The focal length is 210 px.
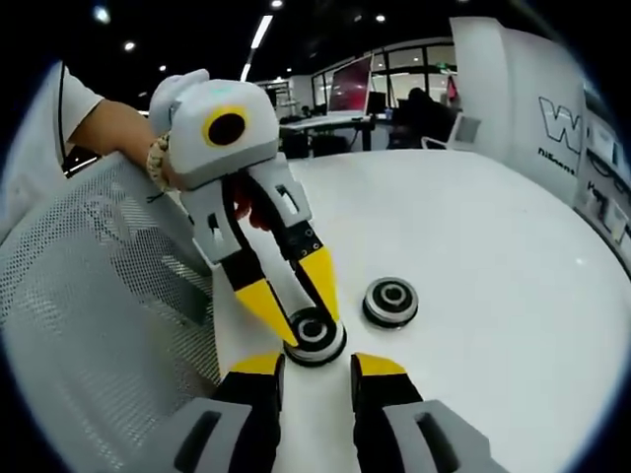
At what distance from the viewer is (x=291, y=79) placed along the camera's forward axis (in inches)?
144.05

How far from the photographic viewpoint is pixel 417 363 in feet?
0.40

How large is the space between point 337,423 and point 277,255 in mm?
176

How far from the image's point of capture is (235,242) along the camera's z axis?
0.12 m

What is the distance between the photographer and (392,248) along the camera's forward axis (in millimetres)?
223

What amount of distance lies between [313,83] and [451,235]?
17.591 ft

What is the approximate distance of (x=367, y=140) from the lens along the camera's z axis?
714 mm

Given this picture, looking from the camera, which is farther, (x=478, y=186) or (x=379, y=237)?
(x=478, y=186)

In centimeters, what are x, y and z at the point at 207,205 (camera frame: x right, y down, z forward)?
(-7.5, -3.1, 12.6)

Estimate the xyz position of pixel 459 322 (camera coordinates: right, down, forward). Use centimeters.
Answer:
(12.1, 6.2, 14.1)

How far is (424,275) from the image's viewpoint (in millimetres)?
188

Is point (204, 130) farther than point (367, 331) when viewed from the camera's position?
No

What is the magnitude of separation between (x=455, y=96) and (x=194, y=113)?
97.51 inches

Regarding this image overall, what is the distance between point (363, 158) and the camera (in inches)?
21.39

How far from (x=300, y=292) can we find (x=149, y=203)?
19.6cm

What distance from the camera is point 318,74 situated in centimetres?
362.1

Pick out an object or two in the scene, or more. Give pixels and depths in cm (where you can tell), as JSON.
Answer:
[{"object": "held wheel", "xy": [315, 336], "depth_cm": 13.0}, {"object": "grey mesh chair", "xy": [90, 297]}]

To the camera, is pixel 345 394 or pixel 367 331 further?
pixel 367 331
